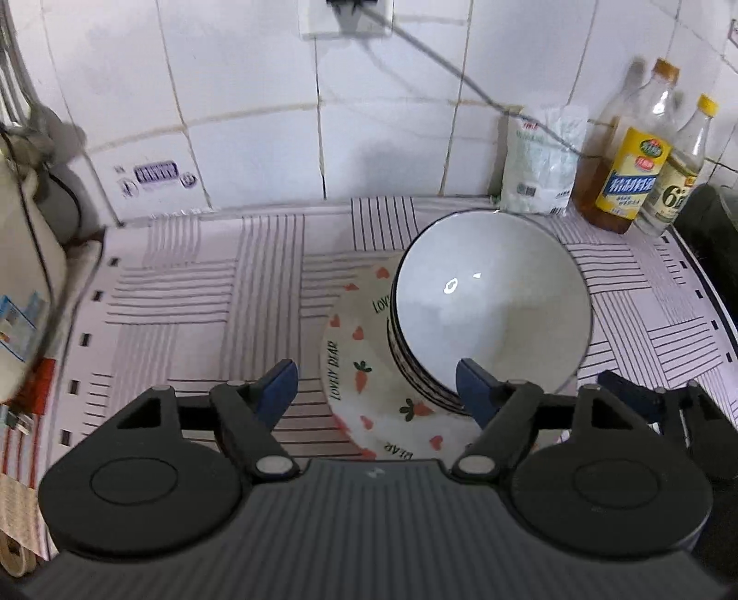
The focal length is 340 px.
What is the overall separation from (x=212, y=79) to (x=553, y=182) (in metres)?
0.391

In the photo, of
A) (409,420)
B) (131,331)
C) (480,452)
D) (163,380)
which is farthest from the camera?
(131,331)

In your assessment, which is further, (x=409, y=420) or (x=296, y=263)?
(x=296, y=263)

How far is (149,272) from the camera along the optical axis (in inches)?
13.28

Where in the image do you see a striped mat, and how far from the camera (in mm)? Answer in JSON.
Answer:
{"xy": [193, 300], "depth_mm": 318}

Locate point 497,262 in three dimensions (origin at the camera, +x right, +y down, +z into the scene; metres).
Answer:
(0.074, -0.014, 0.195)

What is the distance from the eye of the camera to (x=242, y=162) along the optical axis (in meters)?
0.360

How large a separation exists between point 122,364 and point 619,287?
55.8 centimetres

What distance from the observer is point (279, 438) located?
243 mm

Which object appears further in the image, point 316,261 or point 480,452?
point 316,261

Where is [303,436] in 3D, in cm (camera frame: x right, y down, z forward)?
(-5.4, 11.6, 24.6)

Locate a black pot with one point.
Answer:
(711,216)

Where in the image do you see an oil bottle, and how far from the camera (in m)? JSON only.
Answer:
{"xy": [632, 153], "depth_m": 0.310}

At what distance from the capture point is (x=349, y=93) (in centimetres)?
31.3

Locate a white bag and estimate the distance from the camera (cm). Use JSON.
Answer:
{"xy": [539, 161], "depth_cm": 34.2}

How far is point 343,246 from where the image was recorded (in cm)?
36.3

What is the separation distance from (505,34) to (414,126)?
5.86 inches

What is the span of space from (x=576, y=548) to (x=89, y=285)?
18.60 inches

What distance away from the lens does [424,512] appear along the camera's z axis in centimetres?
4.8

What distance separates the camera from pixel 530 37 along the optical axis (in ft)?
0.869

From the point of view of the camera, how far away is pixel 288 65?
0.915 ft
